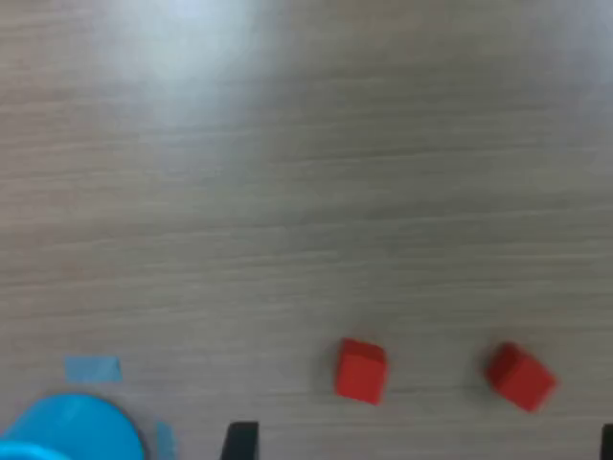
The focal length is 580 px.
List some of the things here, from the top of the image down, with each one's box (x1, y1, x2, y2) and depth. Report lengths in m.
- red cube: [335, 338, 388, 404], 0.327 m
- red cube: [486, 343, 556, 412], 0.324 m
- blue tape piece: [64, 356, 123, 383], 0.361 m
- blue cup: [0, 394, 145, 460], 0.322 m

